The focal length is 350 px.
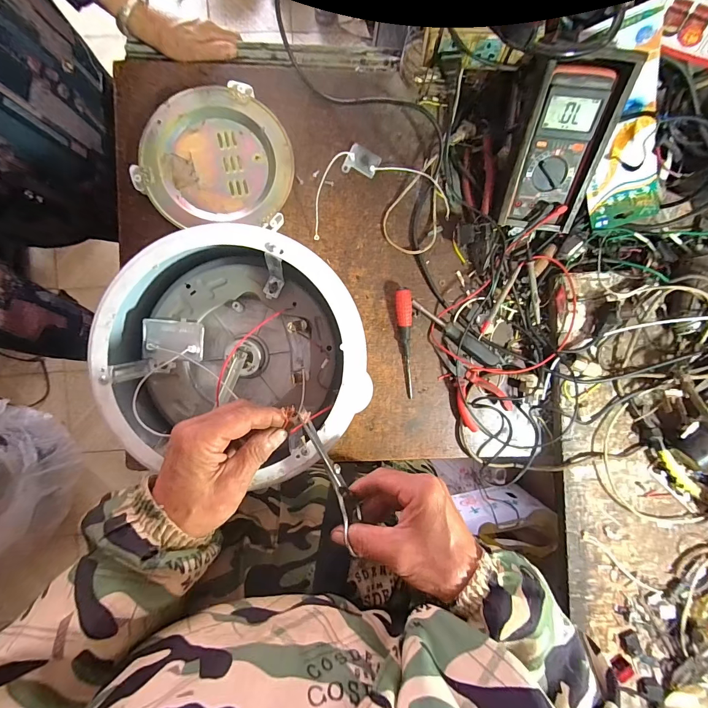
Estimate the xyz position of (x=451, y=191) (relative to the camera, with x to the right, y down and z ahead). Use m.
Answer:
(0.148, -0.247, 0.536)

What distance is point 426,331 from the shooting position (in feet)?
1.780

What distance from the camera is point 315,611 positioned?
247 mm

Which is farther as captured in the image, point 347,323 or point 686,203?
point 686,203

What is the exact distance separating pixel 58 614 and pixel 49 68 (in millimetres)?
550

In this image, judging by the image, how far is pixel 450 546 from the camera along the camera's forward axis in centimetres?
27.6

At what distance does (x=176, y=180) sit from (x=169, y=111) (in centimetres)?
9.1

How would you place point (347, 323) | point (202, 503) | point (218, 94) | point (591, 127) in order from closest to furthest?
point (202, 503), point (347, 323), point (591, 127), point (218, 94)

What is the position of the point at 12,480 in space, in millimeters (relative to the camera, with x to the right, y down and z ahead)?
(-973, 361, 1009)

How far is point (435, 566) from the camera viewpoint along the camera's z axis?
0.270 meters

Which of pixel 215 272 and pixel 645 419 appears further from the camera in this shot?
pixel 645 419

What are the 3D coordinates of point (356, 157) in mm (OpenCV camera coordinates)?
(4, -290, 523)

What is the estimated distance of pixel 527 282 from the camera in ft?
1.767

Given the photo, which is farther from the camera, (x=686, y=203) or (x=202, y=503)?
(x=686, y=203)

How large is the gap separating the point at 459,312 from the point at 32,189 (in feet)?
1.878

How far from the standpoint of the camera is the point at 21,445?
102.6 centimetres

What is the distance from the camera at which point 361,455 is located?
0.542m

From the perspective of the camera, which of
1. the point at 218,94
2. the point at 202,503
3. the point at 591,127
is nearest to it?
the point at 202,503

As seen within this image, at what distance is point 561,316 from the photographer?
53.0 cm

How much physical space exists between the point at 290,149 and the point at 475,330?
37.4 centimetres

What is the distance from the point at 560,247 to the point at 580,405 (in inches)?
9.54

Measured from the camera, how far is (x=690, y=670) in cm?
52.7

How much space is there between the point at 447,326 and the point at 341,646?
410 millimetres
